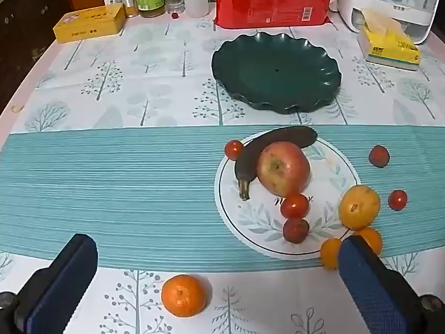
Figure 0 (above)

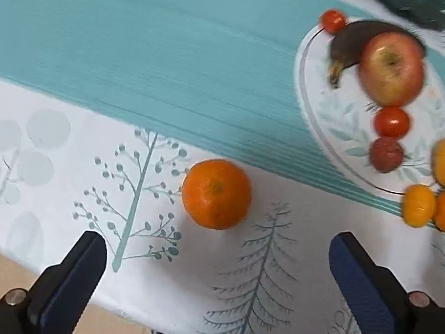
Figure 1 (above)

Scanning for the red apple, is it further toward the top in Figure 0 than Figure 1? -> no
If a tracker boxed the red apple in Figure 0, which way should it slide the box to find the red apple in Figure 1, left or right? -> right
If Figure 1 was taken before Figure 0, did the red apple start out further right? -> yes
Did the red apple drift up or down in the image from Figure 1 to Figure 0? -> down
